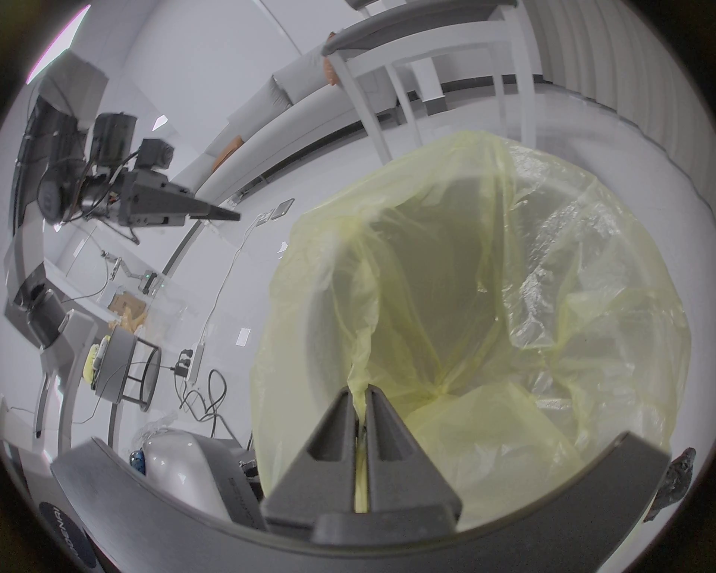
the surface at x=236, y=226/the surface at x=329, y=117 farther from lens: surface at x=236, y=226
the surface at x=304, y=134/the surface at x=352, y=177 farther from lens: surface at x=304, y=134
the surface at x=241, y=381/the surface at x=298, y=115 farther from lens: surface at x=298, y=115
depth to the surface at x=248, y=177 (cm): 143.6
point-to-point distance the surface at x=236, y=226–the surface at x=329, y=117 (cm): 100.2
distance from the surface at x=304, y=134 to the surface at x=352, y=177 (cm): 71.5
